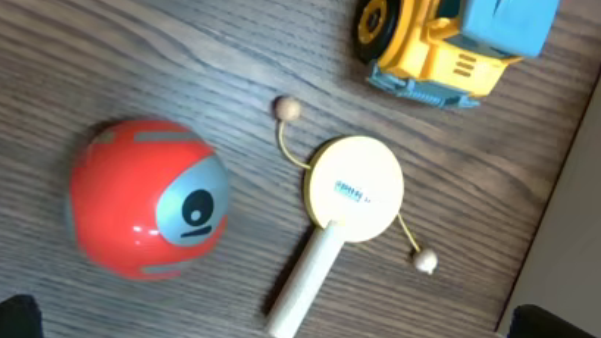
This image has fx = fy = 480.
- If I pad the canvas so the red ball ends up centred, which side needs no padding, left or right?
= right
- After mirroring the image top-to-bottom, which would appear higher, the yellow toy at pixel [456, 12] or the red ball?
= the red ball
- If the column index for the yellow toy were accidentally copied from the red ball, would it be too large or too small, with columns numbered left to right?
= too small
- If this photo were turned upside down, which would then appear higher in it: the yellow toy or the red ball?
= the red ball
